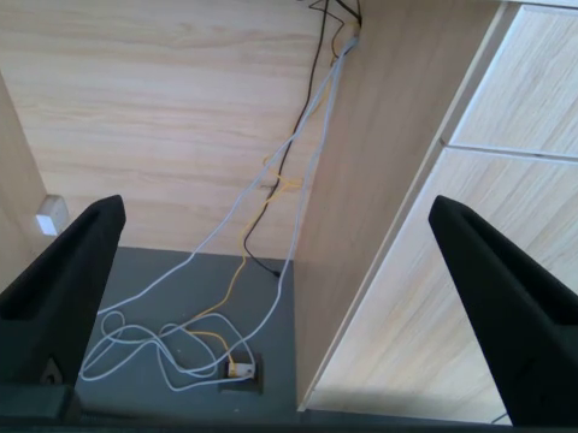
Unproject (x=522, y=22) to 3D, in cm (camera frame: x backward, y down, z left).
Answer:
(-31.5, -14.0, -16.6)

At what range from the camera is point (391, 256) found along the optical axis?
0.515 m

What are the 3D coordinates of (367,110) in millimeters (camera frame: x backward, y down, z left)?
(-653, -164, -121)

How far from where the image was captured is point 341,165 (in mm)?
775

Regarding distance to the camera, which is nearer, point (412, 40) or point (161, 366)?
point (412, 40)

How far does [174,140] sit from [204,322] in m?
0.491

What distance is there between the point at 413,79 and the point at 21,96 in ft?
2.750

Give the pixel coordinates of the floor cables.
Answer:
(178, 349)

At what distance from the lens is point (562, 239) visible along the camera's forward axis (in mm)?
484

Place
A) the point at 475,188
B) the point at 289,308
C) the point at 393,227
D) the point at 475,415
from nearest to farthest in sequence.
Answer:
the point at 475,188 → the point at 393,227 → the point at 475,415 → the point at 289,308

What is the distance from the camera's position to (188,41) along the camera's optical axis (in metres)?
0.793

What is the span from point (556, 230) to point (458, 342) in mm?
259

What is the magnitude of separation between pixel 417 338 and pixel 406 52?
418 millimetres

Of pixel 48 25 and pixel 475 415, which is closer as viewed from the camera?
pixel 48 25

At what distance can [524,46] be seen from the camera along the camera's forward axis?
32.7cm

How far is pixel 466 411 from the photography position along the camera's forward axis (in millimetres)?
885

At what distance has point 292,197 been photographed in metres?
1.072

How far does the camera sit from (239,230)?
116.2 cm
